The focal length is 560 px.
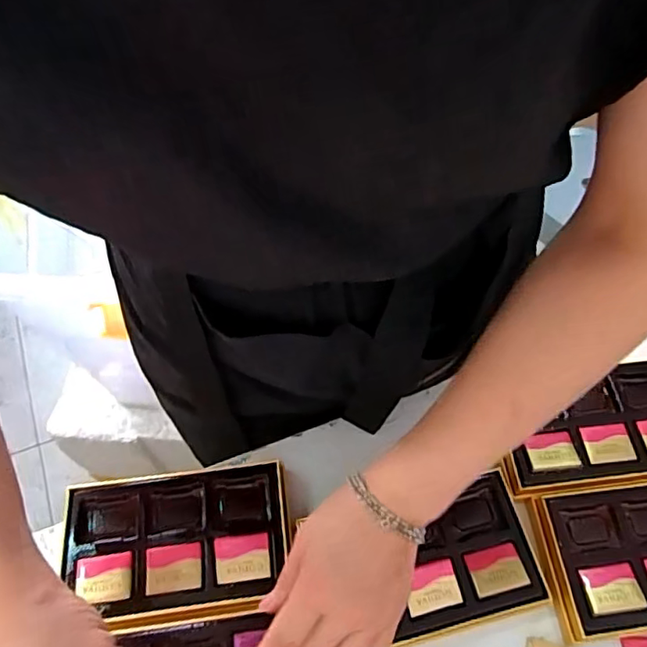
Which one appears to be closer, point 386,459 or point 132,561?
point 386,459

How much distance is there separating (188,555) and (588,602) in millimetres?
289

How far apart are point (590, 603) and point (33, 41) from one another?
441 mm

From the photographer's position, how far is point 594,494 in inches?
17.02

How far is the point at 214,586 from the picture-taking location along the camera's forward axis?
39.7 cm

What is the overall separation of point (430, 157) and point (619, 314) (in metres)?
0.16

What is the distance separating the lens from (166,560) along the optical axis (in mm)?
407

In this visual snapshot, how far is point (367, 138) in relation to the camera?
156 millimetres

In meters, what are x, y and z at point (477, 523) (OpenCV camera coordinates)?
(0.119, 0.155, 0.423)

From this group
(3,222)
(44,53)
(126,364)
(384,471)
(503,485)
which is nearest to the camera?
(44,53)

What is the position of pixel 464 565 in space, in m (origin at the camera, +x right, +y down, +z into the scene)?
(0.103, 0.178, 0.400)

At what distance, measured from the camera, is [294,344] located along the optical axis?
0.34m

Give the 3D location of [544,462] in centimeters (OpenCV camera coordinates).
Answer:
(17.6, 11.1, 43.6)

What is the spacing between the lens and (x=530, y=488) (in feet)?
1.42

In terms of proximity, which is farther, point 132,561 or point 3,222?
point 3,222

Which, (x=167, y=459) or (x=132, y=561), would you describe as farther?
(x=167, y=459)

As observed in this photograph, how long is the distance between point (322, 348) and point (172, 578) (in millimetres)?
205

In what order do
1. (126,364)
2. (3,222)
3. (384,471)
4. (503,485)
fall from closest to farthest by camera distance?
(384,471), (503,485), (3,222), (126,364)

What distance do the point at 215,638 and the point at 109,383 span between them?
62.2 centimetres

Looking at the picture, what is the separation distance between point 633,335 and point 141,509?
360mm

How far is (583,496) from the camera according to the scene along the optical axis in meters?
0.43

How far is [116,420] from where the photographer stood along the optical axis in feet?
3.26

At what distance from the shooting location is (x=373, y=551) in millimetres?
325
